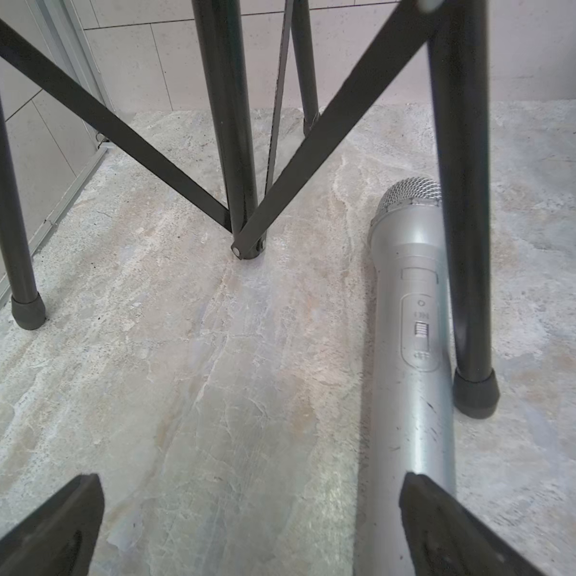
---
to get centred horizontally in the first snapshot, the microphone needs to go left.
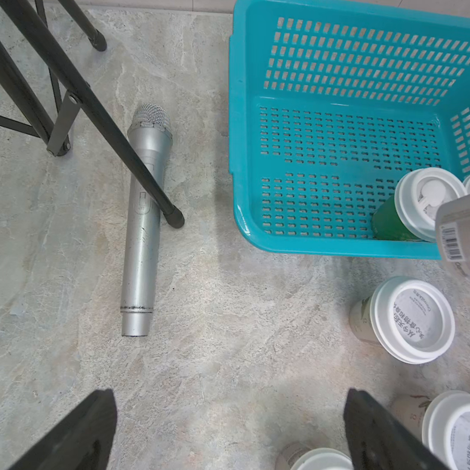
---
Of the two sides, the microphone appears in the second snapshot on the left.
